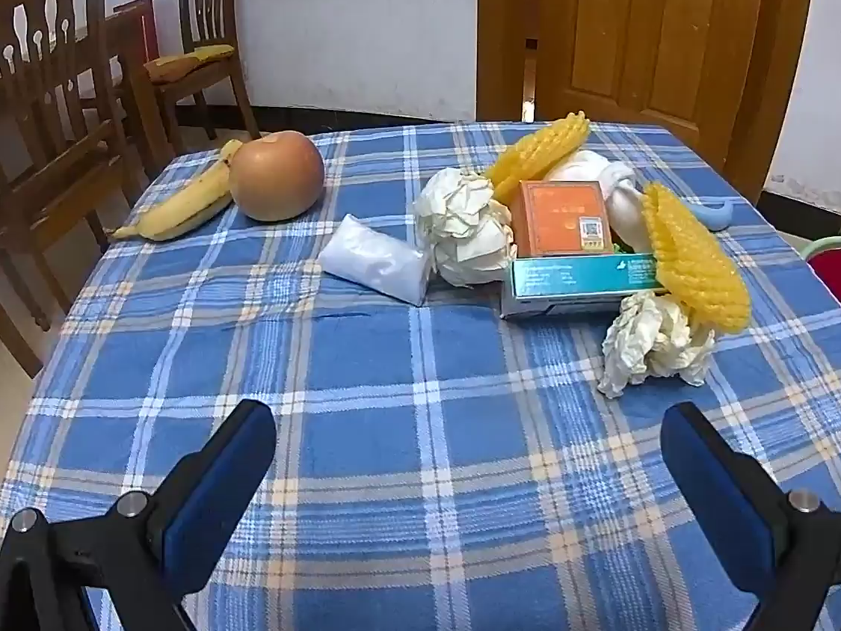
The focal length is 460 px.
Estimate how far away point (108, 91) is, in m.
0.730
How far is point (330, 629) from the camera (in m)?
0.127
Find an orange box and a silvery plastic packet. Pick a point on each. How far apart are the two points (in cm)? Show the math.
Orange box: pixel (553, 217), depth ≈ 22.6 cm
Silvery plastic packet: pixel (358, 254), depth ≈ 26.1 cm
Offset across the image ≈ 10.8 cm
Depth offset = 26.1 - 22.6 = 3.5 cm
Straight-line distance = √(offset across the image² + depth offset²) = √(10.8² + 3.5²) = 11.4 cm
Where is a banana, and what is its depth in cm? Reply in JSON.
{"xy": [205, 197], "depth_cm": 31.2}
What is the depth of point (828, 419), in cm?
18.9
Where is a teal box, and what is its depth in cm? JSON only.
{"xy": [541, 285], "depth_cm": 21.2}
